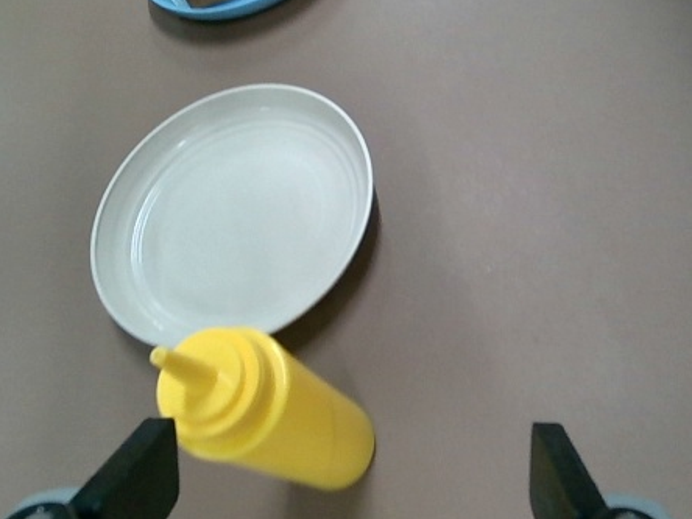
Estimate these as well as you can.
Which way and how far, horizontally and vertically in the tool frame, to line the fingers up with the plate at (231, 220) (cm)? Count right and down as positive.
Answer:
-10.2, -2.8
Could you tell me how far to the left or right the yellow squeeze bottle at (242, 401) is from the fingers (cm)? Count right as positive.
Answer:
-4.1
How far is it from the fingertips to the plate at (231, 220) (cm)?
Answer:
27.7
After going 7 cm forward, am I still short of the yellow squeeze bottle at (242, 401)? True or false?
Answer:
False
